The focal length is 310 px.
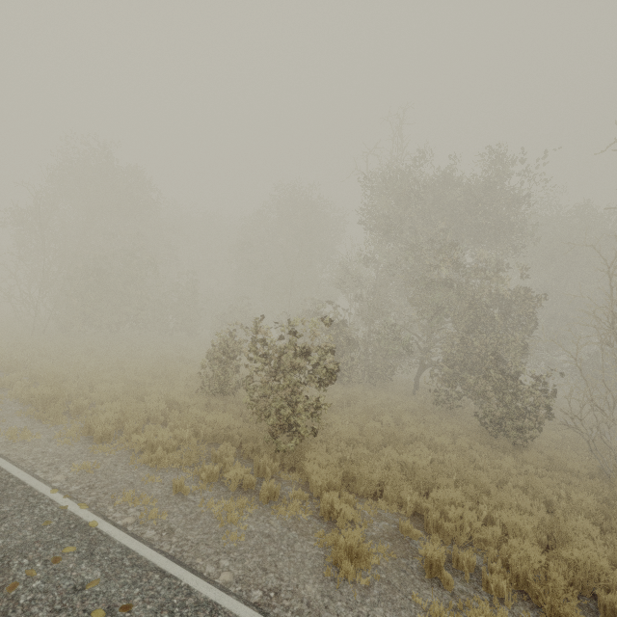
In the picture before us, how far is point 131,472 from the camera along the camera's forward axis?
6.47m

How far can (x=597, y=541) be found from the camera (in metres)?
6.25

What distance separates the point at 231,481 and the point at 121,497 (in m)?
1.97

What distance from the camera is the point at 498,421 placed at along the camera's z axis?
11.6 metres

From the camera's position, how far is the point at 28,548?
407 centimetres

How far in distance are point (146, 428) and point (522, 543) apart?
850 cm

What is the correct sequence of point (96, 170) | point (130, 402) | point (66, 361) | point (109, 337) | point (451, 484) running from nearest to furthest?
point (451, 484)
point (130, 402)
point (66, 361)
point (109, 337)
point (96, 170)

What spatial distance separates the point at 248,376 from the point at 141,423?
2997mm

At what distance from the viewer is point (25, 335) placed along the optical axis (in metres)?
17.0

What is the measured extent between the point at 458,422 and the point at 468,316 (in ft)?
15.7

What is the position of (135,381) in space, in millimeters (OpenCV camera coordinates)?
(-6911, 2907, 12320)

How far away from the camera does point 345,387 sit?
18406 millimetres

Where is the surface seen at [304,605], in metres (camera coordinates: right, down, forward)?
(-0.06, 3.92, 4.07)

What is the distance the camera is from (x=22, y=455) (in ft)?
21.1

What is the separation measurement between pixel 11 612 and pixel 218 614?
2142 millimetres

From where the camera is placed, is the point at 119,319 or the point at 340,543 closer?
the point at 340,543

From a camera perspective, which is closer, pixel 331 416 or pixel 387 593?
pixel 387 593

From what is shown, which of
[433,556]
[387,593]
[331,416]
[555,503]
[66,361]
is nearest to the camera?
[387,593]

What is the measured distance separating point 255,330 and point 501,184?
601 inches

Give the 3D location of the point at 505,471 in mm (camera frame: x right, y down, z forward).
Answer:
(5846, 4846, 9148)

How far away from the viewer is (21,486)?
5.29m

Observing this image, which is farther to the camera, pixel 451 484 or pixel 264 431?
pixel 264 431

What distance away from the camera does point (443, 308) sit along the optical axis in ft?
46.6
